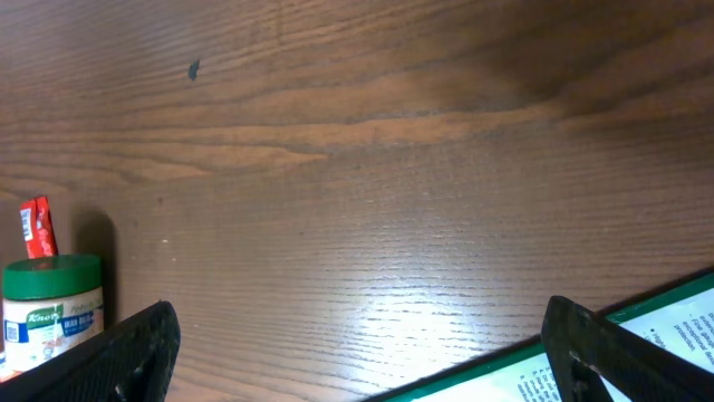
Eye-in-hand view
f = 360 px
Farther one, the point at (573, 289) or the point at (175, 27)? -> the point at (175, 27)
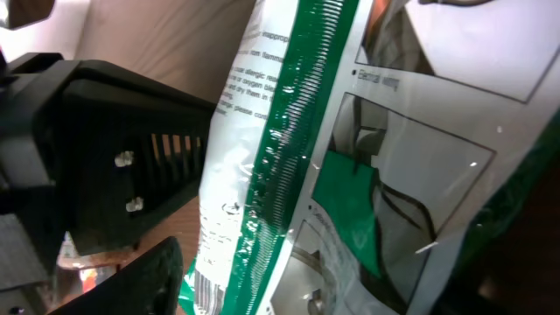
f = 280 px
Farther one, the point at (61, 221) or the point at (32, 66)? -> the point at (32, 66)
